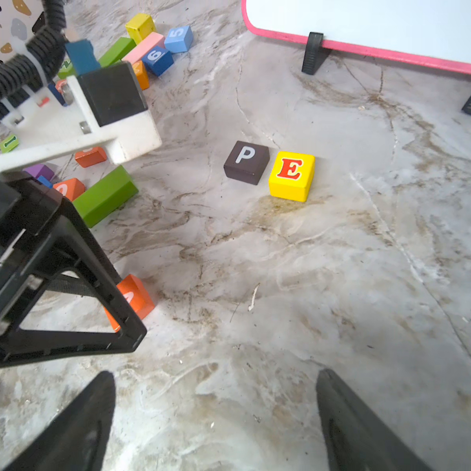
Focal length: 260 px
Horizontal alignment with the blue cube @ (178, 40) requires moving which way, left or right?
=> left
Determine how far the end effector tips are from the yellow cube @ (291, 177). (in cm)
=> 14.7 cm
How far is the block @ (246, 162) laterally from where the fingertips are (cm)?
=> 2.3 cm to the right
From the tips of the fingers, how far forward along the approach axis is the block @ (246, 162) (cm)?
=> 16.1 cm
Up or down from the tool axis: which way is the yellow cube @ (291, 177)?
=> up
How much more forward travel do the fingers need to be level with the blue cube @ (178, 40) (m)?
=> 0.344 m
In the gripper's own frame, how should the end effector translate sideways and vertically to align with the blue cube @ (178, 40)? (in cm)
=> 5.2 cm to the left, 14.4 cm up
